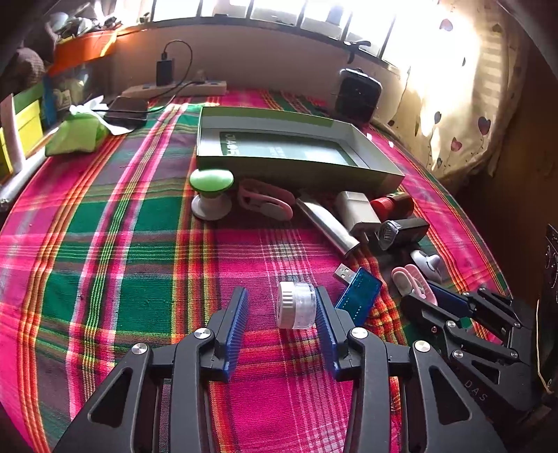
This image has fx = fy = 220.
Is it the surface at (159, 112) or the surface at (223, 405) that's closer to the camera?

surface at (223, 405)

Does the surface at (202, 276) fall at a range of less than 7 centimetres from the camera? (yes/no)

No

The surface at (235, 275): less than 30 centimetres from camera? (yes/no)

Yes

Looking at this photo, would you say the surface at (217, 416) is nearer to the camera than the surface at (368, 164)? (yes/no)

Yes

